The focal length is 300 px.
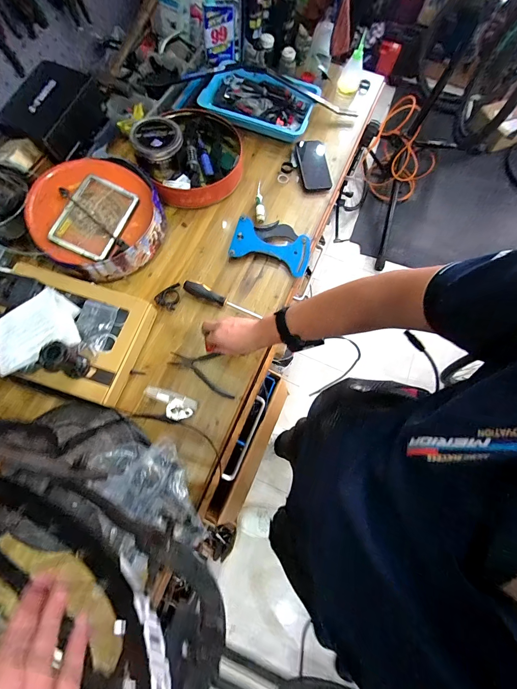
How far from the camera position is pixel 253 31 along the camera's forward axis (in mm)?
811

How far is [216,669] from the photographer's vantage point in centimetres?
23.5

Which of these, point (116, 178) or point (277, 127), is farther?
point (277, 127)

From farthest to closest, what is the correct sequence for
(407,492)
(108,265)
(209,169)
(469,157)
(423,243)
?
(469,157)
(423,243)
(209,169)
(108,265)
(407,492)

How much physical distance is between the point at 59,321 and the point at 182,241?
347 mm

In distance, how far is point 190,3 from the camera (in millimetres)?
846

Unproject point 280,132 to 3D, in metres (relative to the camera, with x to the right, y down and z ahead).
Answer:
(0.062, -0.622, 0.852)

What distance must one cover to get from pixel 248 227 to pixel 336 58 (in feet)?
2.563

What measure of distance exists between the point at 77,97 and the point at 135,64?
26.7 centimetres

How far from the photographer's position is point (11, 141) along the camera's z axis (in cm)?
64.3

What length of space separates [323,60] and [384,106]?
5.396ft

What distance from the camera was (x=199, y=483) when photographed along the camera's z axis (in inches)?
23.48

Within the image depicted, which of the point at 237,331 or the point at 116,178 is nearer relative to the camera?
the point at 237,331

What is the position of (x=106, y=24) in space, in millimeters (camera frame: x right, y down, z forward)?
(-407, -853, 741)

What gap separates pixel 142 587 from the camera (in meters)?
0.249

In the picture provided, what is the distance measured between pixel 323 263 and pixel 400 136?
2.817 feet

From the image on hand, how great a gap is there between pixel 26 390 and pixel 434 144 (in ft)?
8.173

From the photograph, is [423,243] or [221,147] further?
[423,243]

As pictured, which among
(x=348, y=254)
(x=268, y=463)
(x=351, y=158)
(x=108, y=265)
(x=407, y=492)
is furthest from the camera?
(x=348, y=254)

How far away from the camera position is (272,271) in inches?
28.95

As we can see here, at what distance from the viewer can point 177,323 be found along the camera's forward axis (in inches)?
26.70

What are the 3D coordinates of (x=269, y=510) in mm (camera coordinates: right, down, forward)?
(39, 665, 1258)

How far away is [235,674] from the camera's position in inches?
9.15
